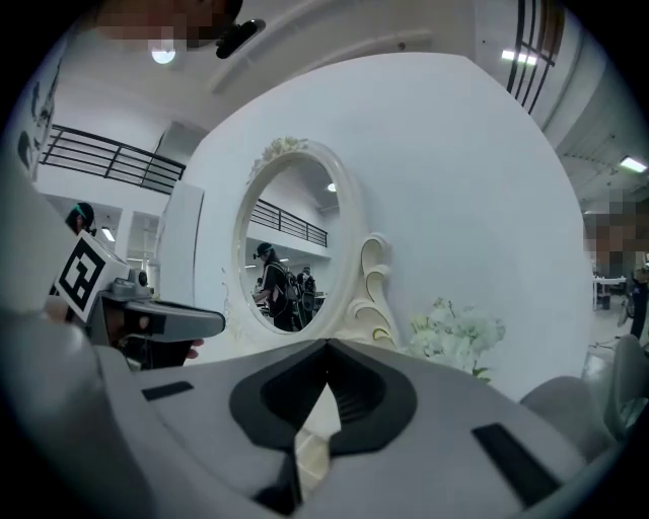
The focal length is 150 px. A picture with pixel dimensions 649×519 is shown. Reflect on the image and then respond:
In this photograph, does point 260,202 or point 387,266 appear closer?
point 387,266

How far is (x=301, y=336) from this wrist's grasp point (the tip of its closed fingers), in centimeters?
26.1

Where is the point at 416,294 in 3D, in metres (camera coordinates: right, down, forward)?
(0.167, 0.062, 0.261)

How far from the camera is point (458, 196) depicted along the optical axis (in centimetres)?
23.9

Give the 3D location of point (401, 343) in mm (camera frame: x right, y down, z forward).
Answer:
(137, 152, 250)

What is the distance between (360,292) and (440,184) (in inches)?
10.98

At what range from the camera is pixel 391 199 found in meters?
0.30

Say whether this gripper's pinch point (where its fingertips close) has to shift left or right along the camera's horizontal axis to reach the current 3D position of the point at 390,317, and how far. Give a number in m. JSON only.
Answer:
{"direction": "right", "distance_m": 0.124}

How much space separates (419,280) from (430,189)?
0.19m

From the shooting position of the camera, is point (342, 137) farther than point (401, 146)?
Yes

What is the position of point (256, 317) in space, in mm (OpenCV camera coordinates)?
(-237, 188, 469)

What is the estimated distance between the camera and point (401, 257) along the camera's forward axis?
11.06 inches

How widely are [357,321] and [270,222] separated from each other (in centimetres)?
40.7

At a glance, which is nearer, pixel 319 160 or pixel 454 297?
pixel 454 297

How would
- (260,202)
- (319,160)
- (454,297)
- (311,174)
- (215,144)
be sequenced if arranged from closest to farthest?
1. (454,297)
2. (319,160)
3. (311,174)
4. (260,202)
5. (215,144)

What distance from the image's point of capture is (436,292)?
246 mm

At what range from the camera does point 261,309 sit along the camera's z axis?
45.6cm

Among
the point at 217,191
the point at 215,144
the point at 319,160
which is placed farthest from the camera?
the point at 215,144

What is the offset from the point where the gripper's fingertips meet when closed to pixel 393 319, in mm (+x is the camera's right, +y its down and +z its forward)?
(135, 59, 164)

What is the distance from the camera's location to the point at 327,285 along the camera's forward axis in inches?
13.60

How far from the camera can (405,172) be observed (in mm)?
289

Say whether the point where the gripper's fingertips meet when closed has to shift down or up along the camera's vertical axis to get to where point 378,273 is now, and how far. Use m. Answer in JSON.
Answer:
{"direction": "up", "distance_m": 0.032}

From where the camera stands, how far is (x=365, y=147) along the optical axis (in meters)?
0.33

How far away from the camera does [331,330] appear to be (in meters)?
0.31

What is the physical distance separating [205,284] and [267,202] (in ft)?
2.09

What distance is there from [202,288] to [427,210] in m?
1.11

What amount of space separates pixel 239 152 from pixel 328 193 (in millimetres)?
725
